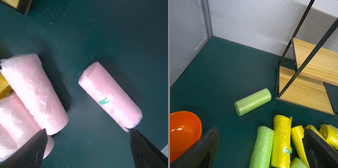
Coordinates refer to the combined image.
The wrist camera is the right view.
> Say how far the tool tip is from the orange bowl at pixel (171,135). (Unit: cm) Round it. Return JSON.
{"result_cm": 29}
